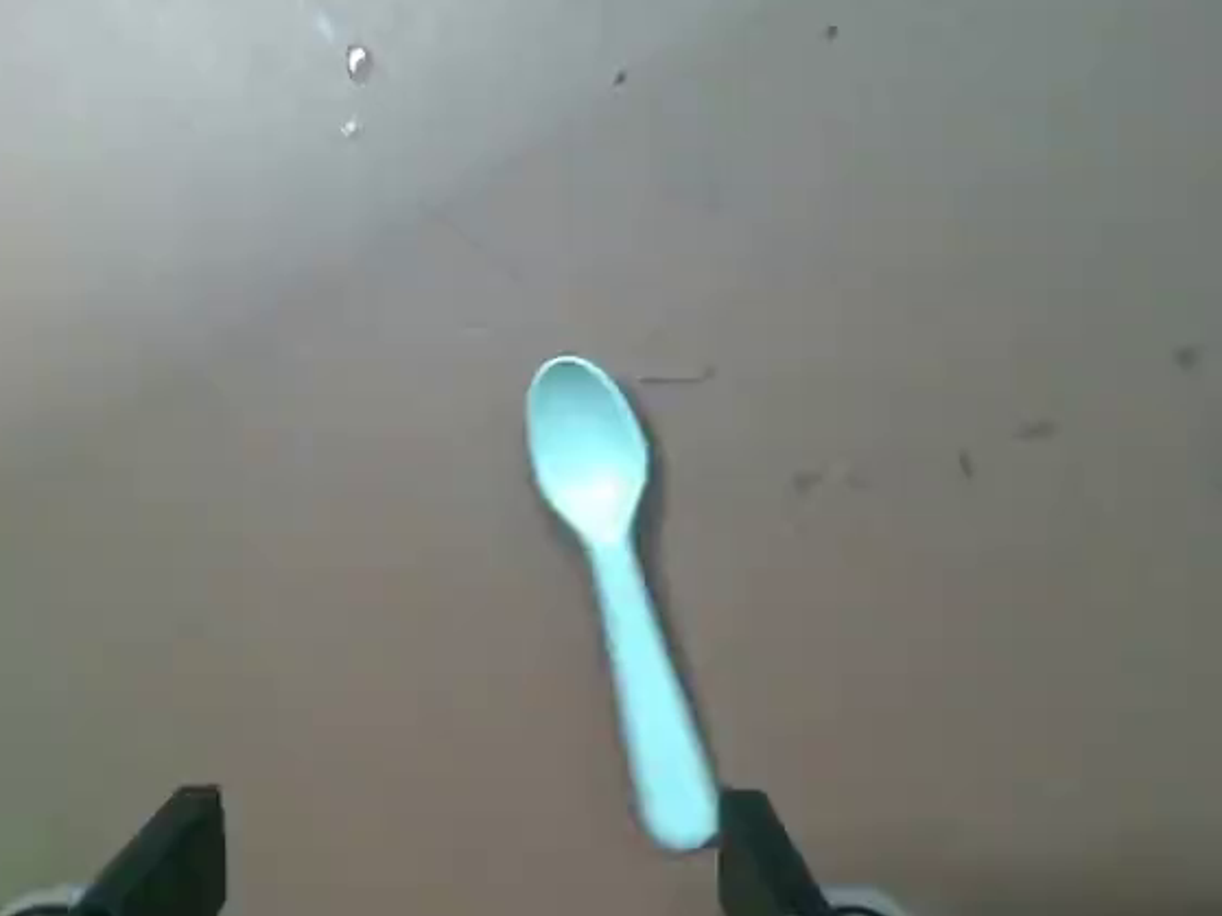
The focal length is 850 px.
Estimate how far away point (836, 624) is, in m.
0.257
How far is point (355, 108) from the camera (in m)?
0.268
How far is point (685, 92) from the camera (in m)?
0.240
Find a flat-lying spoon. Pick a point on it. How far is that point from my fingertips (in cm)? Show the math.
Where the fingertips would meet: pixel (478, 798), depth: about 15.6 cm
Flat-lying spoon: pixel (615, 589), depth: about 27.3 cm
Ahead = object depth - fingertip depth = 27.3 - 15.6 = 11.7 cm
Right of the fingertips: about 3.7 cm
Down from the fingertips: about -2.7 cm
Distance = sqrt(ahead^2 + right^2 + down^2) = sqrt(11.7^2 + 3.7^2 + (-2.7)^2) = 12.6 cm
